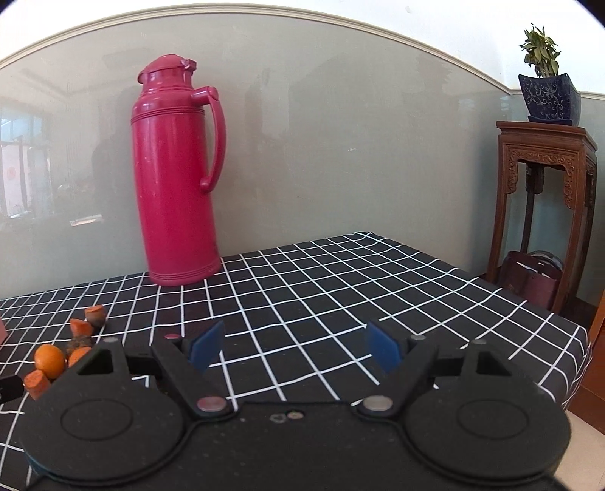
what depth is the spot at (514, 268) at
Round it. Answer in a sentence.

That's 0.67 metres.

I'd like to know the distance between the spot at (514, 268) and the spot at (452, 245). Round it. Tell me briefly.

Roughly 0.23 metres in a straight line.

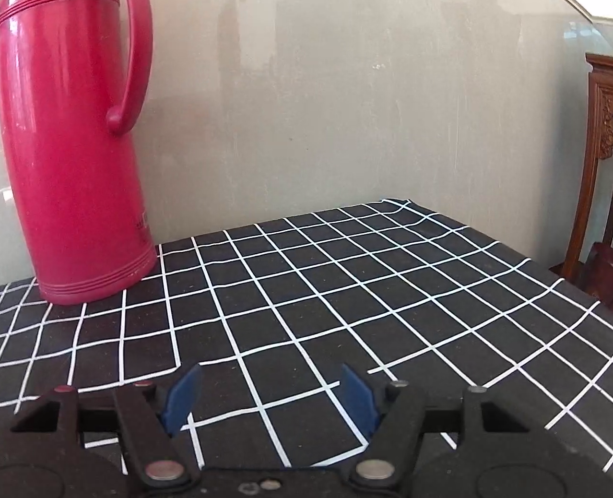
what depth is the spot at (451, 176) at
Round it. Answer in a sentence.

That's 0.56 metres.

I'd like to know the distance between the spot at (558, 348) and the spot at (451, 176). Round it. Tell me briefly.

Roughly 0.42 metres in a straight line.

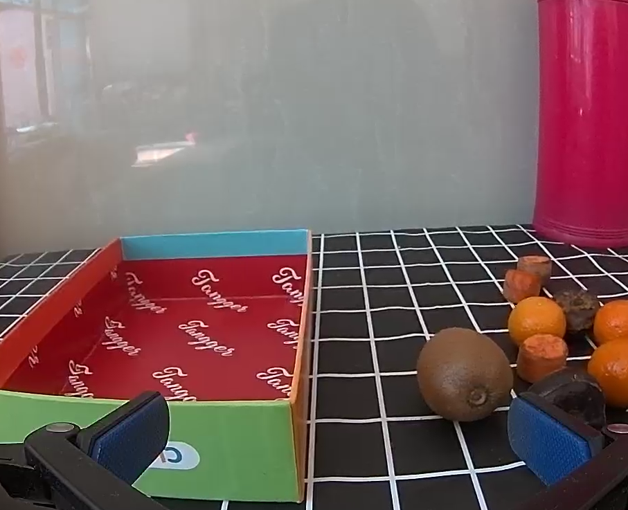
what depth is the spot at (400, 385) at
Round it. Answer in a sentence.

That's 0.30 metres.

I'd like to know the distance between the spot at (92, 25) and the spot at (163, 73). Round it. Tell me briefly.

Roughly 0.12 metres in a straight line.

